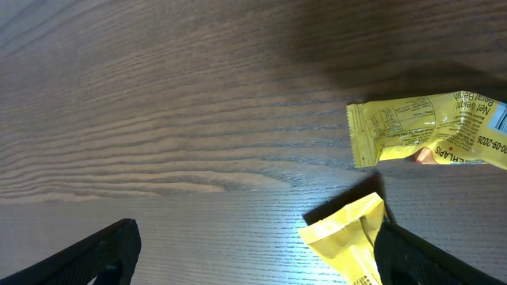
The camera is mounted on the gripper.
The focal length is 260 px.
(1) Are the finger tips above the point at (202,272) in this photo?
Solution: yes
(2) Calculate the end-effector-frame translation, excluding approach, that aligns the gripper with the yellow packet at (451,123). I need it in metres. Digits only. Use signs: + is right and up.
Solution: [+0.112, +0.018]
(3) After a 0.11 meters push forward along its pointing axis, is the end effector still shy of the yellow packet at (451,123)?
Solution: no
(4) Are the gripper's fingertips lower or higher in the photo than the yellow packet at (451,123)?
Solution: lower
